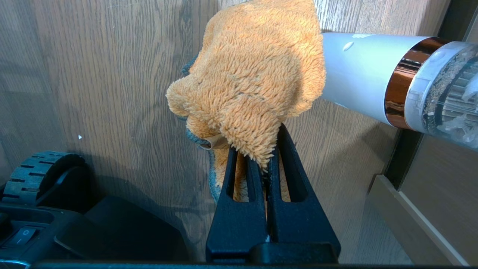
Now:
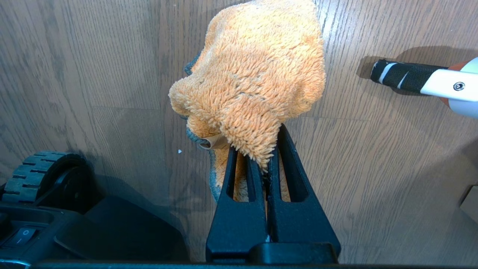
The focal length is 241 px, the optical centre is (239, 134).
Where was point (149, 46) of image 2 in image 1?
[18, 26]
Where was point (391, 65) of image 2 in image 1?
hidden
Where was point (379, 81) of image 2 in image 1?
hidden
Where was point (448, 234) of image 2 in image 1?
[361, 228]
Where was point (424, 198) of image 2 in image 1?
[330, 191]
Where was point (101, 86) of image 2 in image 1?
out of view
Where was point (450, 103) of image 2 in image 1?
hidden
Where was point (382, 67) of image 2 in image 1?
hidden
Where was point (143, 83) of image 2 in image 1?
[20, 64]
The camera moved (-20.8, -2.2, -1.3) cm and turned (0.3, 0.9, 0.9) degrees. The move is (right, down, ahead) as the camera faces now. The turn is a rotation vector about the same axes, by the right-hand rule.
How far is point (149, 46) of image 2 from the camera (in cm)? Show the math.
Match in image 1: (18, 26)
Lens distortion: small
With the camera's turn undone = (18, 26) rotated by (-0.3, -0.9, -0.9) degrees = (10, 29)
Parallax in x = 10 - 149 = -139 px
Pixels from centre = 10 - 239 = -229 px
Depth = (focal length · move right - pixels from centre · move ahead) / parallax = (241 · (-20.8) - (-229) · (-1.3)) / (-139) = (-5012.8 - 297.7) / (-139) = -5310.5 / (-139) = 38.2 cm
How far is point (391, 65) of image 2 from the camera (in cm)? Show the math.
Match in image 1: hidden, so can't triangulate
Depth ≈ 34.6 cm
